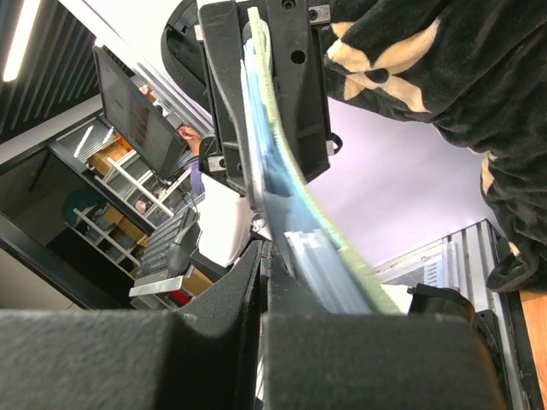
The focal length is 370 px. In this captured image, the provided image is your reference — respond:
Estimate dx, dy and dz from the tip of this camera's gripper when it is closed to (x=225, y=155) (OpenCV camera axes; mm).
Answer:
(-26, -49, 76)

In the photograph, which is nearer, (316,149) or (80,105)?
(316,149)

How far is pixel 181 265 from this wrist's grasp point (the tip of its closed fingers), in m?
0.482

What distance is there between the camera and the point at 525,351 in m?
0.454

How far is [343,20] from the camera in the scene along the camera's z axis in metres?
0.399

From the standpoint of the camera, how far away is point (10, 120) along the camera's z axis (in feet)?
12.280

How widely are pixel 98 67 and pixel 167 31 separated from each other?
0.430 meters

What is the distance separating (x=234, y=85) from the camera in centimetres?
18.4

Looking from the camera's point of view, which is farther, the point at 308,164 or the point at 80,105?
the point at 80,105

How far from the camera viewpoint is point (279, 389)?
3.0cm

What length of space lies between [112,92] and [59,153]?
158.99 inches

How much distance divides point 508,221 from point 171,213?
4140 mm

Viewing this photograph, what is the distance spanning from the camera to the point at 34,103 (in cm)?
386.7

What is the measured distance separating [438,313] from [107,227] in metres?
4.602

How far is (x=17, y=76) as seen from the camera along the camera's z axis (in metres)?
3.361

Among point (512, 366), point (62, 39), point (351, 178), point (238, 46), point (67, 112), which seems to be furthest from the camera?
point (67, 112)

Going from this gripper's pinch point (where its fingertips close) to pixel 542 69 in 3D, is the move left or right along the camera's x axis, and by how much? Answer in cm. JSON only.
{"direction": "right", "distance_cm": 24.8}

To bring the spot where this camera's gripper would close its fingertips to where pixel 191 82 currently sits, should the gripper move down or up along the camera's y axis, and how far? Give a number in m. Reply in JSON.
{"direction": "up", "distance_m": 0.123}

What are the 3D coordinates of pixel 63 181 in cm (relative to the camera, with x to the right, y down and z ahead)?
(-247.4, -27.8, 435.1)

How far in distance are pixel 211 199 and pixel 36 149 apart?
4.429 meters

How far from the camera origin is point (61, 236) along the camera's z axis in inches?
167.79

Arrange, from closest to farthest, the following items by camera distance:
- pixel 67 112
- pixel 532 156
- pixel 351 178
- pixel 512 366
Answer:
pixel 532 156, pixel 512 366, pixel 351 178, pixel 67 112

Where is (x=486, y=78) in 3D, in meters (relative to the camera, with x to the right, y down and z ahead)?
(0.212, -0.126, 0.359)

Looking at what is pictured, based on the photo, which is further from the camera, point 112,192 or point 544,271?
point 112,192

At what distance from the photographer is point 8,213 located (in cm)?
401.5

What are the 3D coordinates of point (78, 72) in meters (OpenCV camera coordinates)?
(-2.167, -1.477, 4.081)

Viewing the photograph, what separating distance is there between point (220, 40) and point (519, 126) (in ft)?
1.073
